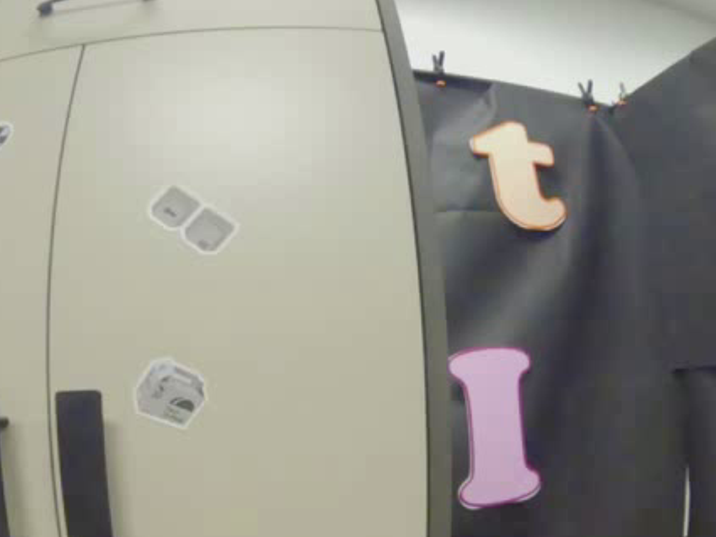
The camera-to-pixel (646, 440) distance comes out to 0.947 meters.
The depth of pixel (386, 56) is 0.432 meters.
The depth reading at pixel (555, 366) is 0.976 meters.
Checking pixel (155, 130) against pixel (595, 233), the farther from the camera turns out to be pixel (595, 233).
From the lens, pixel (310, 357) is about 0.341 meters away.
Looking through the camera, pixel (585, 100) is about 1.230 meters away.
